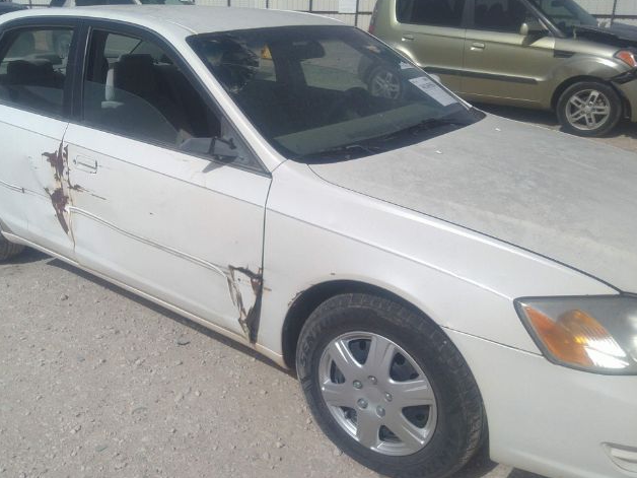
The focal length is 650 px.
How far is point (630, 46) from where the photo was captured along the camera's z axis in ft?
25.5

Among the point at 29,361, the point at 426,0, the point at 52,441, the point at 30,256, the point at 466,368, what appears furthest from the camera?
the point at 426,0

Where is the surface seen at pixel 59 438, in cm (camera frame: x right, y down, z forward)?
(-107, 83, 268)

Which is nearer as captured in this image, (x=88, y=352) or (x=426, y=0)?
(x=88, y=352)

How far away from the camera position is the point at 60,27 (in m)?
3.49

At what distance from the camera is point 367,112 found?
3.21m

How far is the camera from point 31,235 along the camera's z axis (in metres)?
3.71

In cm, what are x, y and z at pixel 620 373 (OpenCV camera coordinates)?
(89, 40, 201)

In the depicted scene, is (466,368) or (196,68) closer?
(466,368)

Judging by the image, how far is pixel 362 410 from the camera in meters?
2.50

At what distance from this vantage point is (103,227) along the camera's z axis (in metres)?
3.20

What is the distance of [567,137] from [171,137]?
211 centimetres

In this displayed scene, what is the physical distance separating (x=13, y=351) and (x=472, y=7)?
24.2ft

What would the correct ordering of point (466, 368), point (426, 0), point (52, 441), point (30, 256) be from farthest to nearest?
1. point (426, 0)
2. point (30, 256)
3. point (52, 441)
4. point (466, 368)

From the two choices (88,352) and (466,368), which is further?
(88,352)

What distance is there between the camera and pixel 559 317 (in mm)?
2058

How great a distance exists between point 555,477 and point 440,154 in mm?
1370

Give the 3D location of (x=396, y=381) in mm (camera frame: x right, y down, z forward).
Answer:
(276, 507, 2384)

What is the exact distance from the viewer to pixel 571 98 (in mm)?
7881

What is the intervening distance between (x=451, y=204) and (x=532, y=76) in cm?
637

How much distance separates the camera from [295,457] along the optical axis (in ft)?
8.64

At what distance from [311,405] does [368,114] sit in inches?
55.5

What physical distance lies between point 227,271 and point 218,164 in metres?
0.45
